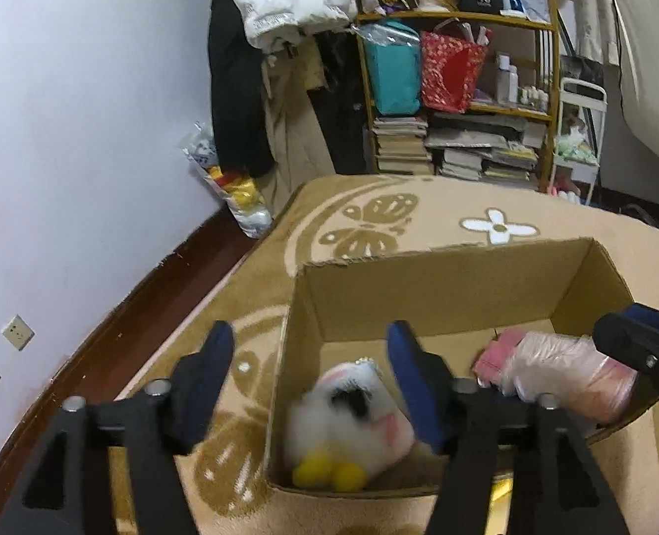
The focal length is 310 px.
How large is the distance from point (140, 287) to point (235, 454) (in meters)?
0.927

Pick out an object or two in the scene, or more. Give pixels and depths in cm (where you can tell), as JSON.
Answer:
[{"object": "white plush", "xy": [355, 425]}, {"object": "cardboard box", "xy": [439, 291], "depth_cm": 22.0}]

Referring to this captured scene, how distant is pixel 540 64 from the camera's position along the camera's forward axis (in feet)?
2.480

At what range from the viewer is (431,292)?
221 millimetres

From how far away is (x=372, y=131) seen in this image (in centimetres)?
100.3

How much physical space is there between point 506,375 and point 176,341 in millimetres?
341

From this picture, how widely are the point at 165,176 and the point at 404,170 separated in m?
0.871

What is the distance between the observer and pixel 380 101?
0.900 m

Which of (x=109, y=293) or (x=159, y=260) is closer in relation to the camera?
(x=109, y=293)

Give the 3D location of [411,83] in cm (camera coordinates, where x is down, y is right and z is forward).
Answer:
(-57.4, 26.8, 81.9)

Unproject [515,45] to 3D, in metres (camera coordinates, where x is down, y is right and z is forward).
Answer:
(-0.814, 0.729, 0.764)

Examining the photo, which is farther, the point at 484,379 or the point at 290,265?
the point at 290,265

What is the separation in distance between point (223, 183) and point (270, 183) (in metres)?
0.170

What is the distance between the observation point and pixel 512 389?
18.5cm

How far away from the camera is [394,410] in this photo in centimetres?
17.6

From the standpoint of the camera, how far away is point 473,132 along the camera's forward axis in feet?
3.103

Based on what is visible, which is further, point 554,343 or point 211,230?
point 211,230

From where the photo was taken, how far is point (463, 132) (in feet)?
3.139
